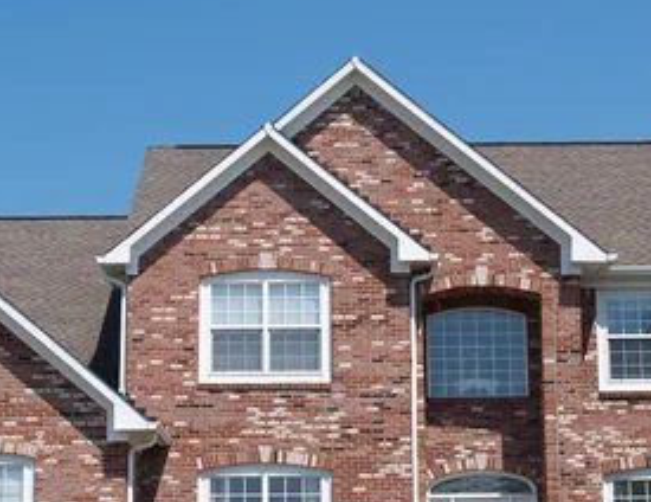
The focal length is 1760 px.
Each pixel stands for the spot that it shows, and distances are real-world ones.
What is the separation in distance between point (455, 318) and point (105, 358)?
6.08 meters

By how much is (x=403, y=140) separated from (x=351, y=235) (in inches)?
96.6

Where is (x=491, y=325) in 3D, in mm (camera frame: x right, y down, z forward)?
(2821, 1270, 30044)

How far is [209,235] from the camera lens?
1131 inches

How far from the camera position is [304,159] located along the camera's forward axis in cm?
2859

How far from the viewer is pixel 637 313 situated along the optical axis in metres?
30.0

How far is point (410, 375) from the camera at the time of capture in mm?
28343

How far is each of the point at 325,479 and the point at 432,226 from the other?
15.3ft

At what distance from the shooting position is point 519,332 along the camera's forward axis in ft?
98.2

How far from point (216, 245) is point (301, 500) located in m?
4.36

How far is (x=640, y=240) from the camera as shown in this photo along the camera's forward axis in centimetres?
3044

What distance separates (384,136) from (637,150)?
21.8ft

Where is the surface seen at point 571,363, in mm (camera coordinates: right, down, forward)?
(4079, 1864, 29262)

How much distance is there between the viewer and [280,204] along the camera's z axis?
94.4ft

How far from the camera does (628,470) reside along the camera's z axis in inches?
1154

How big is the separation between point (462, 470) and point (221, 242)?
18.2 feet

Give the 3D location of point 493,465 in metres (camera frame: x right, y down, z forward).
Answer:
(2.80, 3.57, 29.40)

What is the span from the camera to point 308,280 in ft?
94.2
